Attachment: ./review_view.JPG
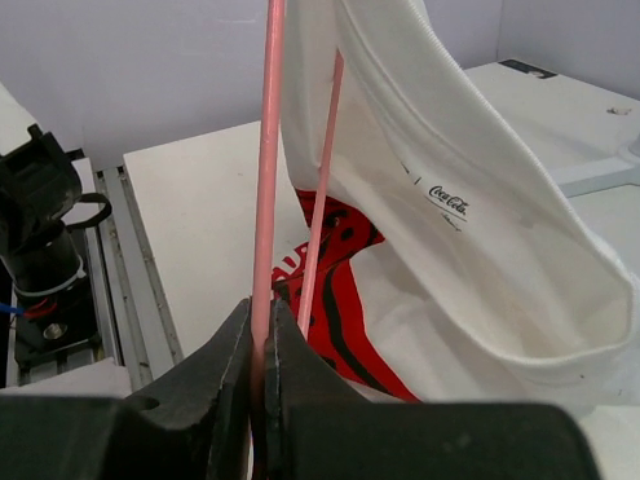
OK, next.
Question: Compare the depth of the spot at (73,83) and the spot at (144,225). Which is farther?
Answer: The spot at (73,83)

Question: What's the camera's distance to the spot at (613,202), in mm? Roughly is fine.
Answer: Approximately 543mm

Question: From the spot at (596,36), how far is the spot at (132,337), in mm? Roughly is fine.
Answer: Approximately 780mm

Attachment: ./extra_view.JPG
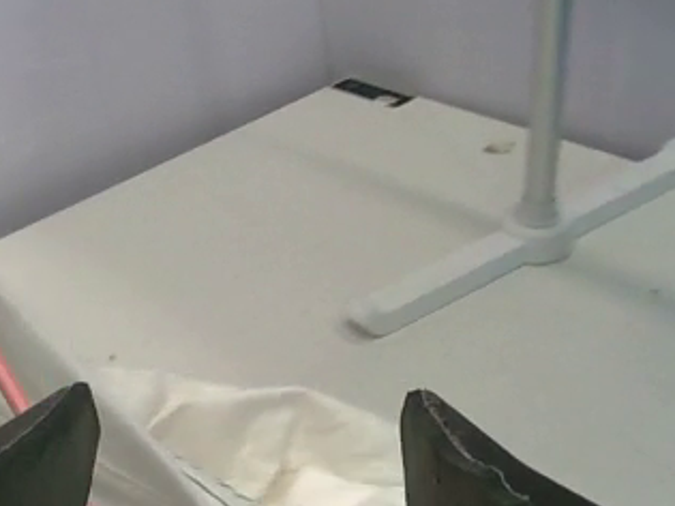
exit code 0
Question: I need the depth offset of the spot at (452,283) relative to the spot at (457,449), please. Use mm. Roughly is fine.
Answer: Approximately 531mm

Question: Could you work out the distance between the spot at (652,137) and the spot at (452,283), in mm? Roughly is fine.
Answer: Approximately 287mm

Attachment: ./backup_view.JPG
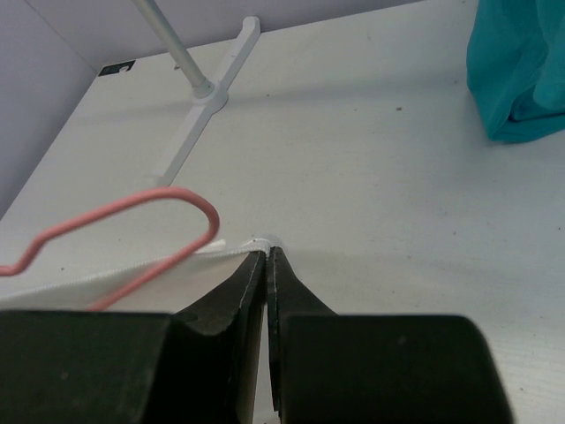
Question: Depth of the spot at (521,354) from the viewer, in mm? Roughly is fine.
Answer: Approximately 264mm

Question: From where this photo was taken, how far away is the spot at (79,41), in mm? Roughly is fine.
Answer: Approximately 776mm

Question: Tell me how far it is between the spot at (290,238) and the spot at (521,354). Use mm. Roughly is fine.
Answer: Approximately 233mm

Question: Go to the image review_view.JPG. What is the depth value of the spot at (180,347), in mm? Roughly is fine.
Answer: Approximately 410mm

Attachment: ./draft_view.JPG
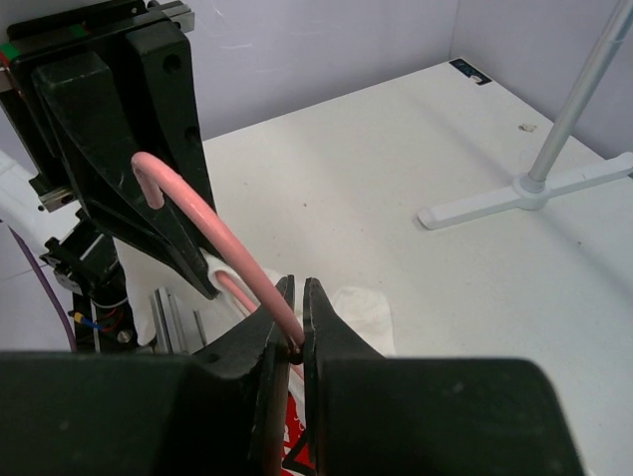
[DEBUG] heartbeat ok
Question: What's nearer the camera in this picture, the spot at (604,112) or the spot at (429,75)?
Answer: The spot at (604,112)

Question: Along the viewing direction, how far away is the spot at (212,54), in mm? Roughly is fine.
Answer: Approximately 690mm

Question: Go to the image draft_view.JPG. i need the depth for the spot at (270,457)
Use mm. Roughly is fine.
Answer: Approximately 74mm

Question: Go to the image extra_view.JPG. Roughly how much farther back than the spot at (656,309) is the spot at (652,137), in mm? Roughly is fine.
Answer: Approximately 182mm

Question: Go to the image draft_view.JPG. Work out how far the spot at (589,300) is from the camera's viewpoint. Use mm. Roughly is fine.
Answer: Approximately 498mm

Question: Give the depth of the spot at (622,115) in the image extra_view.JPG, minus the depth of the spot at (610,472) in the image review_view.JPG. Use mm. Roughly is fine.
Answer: 506mm

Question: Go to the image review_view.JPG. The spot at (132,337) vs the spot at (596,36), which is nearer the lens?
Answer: The spot at (132,337)

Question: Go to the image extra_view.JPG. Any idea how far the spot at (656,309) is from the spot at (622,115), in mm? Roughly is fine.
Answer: Approximately 260mm

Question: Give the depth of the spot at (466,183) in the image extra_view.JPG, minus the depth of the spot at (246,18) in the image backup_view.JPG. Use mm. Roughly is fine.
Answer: 174mm

